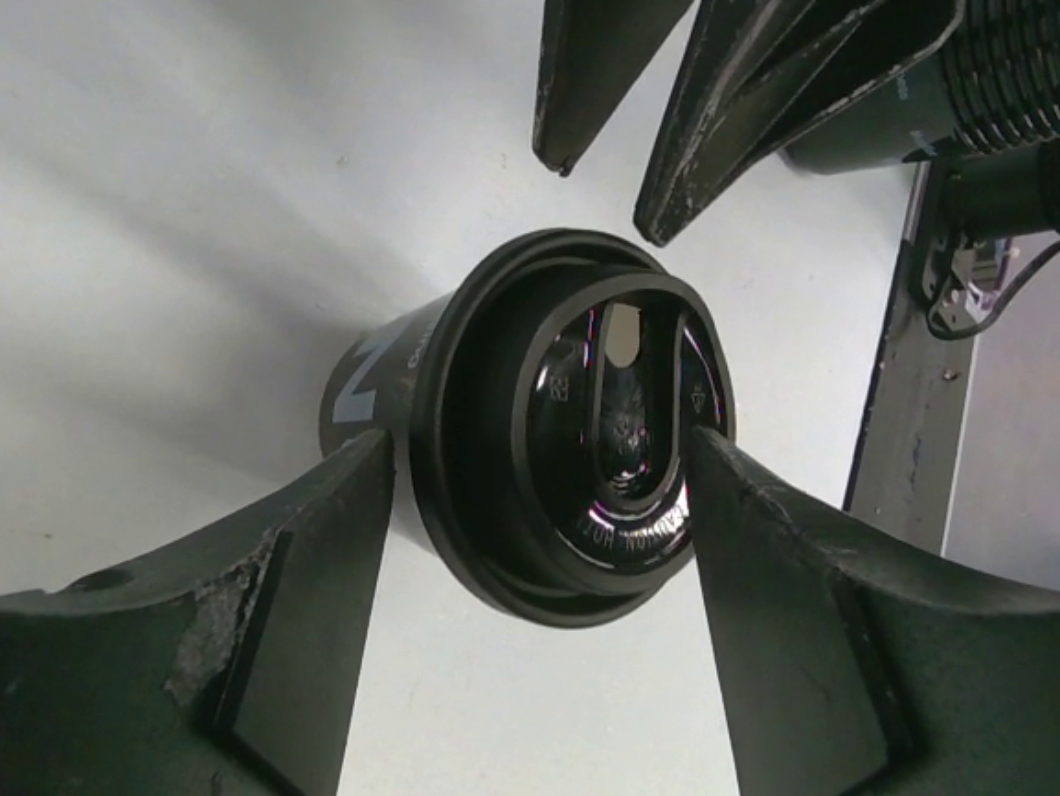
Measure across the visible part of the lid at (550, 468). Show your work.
True span ~ 9.0 cm
Edges: (503, 610), (626, 244)
Span in pixels = sqrt((626 - 503)**2 + (610 - 244)**2) = 386 px
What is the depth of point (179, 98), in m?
0.21
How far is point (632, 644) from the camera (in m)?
0.30
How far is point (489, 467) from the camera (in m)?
0.14
